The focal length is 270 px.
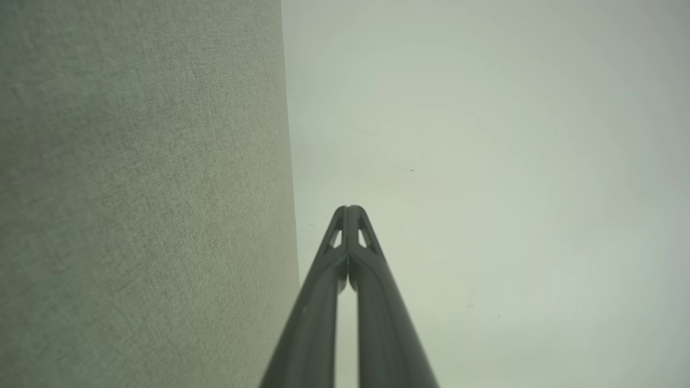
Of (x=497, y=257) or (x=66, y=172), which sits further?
(x=497, y=257)

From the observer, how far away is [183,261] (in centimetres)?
14.8

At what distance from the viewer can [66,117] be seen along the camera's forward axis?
0.086m

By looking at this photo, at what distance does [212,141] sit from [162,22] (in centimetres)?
6.5

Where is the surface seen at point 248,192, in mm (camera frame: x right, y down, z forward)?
(-77, 5, 215)

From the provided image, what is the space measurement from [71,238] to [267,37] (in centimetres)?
19.9

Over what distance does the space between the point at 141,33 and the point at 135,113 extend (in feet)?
0.112

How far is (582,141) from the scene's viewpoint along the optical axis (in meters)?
0.474

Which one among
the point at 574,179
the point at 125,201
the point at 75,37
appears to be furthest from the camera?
the point at 574,179

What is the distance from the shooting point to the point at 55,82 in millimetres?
80

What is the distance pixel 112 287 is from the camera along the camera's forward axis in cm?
11.1

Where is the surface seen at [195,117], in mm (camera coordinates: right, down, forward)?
(-81, -38, 143)

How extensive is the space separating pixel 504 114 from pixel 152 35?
54.1cm

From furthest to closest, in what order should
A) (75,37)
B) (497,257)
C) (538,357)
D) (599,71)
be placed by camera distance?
(538,357)
(497,257)
(599,71)
(75,37)

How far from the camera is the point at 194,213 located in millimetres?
152

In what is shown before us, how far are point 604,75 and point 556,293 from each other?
1.686 feet

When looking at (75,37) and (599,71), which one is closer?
(75,37)

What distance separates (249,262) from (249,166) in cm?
8.5

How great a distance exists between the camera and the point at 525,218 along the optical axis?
565mm

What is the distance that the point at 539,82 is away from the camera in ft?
1.473

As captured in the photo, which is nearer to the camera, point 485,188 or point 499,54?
point 499,54

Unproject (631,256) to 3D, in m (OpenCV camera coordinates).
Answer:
(0.667, 0.163, 0.569)

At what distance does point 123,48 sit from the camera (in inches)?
3.94
